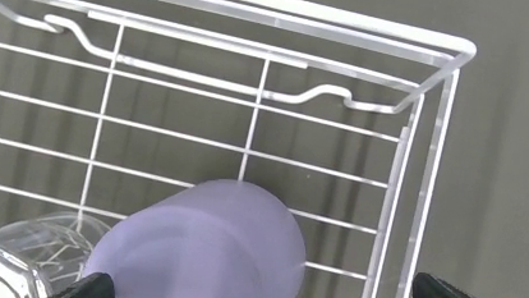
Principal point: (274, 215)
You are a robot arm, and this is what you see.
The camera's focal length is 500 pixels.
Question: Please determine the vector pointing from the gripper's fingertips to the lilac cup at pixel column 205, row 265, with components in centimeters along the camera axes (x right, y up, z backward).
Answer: (-1.7, 0.5, 0.0)

